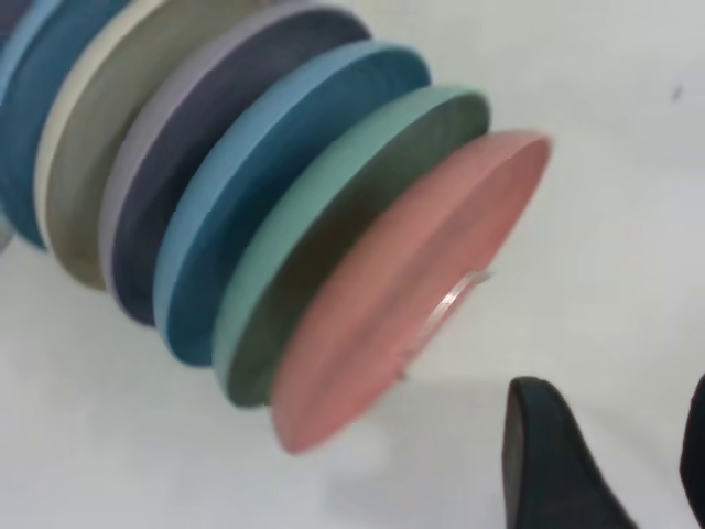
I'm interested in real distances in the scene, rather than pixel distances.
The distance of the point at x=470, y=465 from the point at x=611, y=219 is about 18 centimetres.
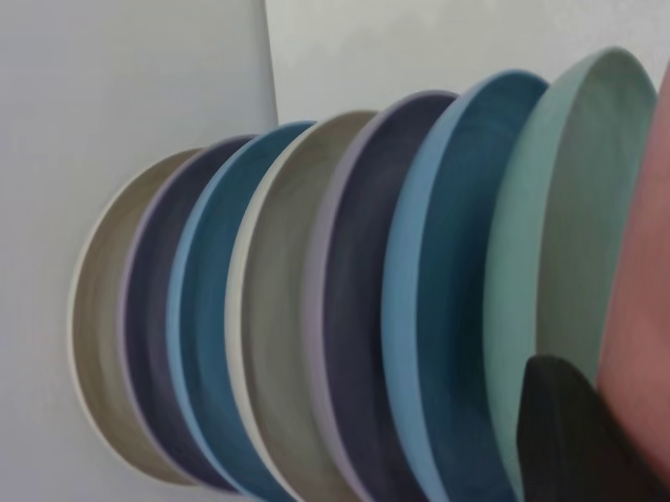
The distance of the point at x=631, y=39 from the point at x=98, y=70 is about 30 centimetres.
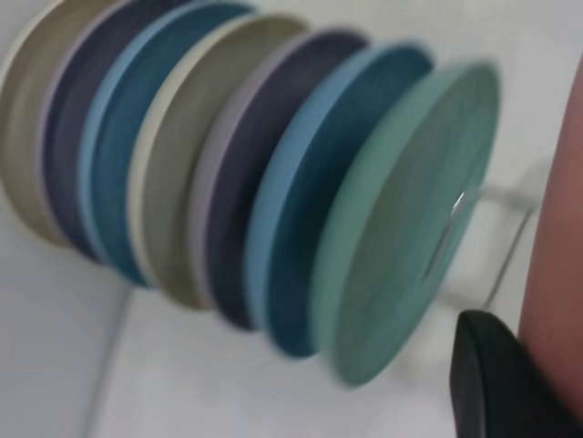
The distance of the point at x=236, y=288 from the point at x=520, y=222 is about 23 centimetres.
